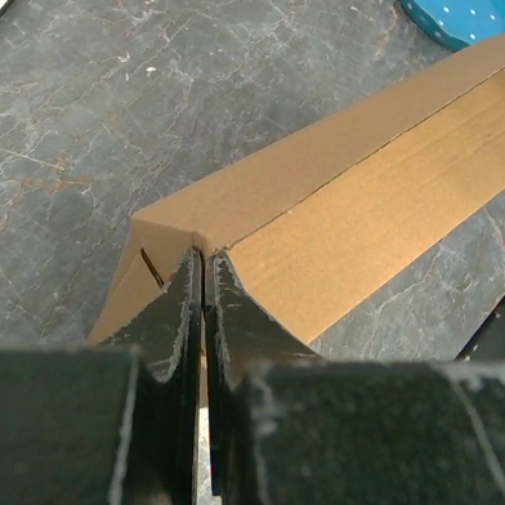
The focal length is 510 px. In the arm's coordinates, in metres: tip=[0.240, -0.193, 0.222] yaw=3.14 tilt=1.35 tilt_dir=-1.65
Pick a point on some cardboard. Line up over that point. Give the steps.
Cardboard: pixel (320, 215)
Where the gripper would land: (106, 362)
Gap right in the picture ≈ 0.059 m
Gap up in the picture ≈ 0.036 m
Picture right, in the arm's axes = (cos(yaw), sin(yaw)) = (cos(3.14), sin(3.14)) = (-1.000, 0.002)
Picture up, in the arm's axes = (-sin(yaw), cos(yaw)) = (-0.002, -1.000)
Move = gap right × picture right + gap up × picture up = 0.059 × (-1.000, 0.002) + 0.036 × (-0.002, -1.000) = (-0.059, -0.036) m
Goal = tip + move = (0.240, -0.193) + (-0.059, -0.036) = (0.181, -0.229) m
Length of the move = √((-0.059)² + (-0.036)²) = 0.069 m
Already lined up (within 0.02 m)? 0.069 ≥ 0.02, so no
